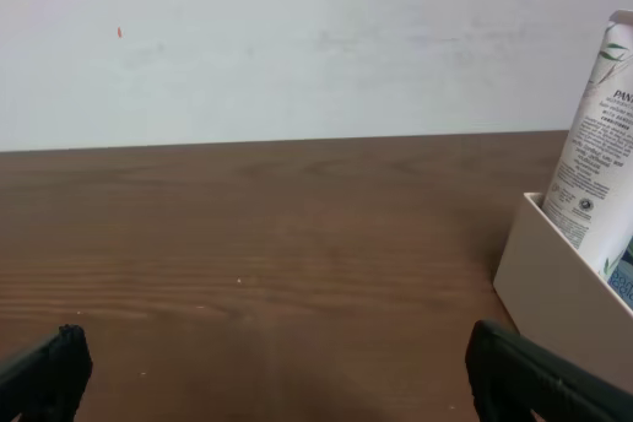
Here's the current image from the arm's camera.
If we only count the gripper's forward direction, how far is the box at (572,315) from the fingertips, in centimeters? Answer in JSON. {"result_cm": 10.7}
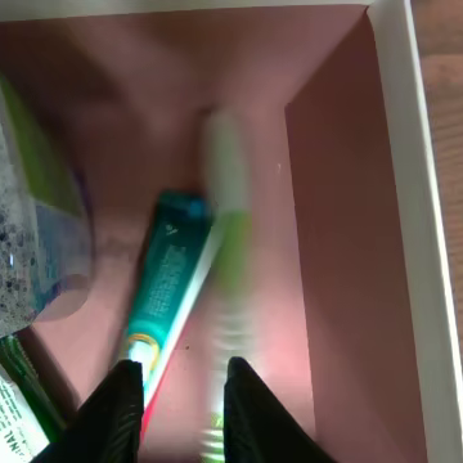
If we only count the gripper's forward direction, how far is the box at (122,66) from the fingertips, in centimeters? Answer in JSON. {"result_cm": 13.1}
